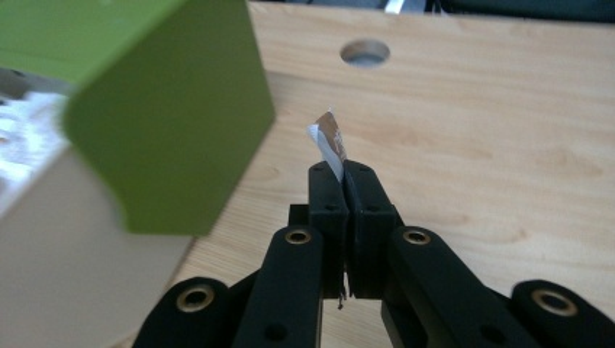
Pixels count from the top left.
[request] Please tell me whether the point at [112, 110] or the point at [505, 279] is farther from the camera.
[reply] The point at [505, 279]
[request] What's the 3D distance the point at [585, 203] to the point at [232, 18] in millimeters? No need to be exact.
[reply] Approx. 249 millimeters
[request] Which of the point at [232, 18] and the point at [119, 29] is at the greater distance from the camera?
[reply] The point at [232, 18]
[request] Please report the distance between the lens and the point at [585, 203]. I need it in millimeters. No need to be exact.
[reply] Approx. 200 millimeters
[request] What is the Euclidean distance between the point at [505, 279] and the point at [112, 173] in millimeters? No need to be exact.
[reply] Approx. 210 millimeters
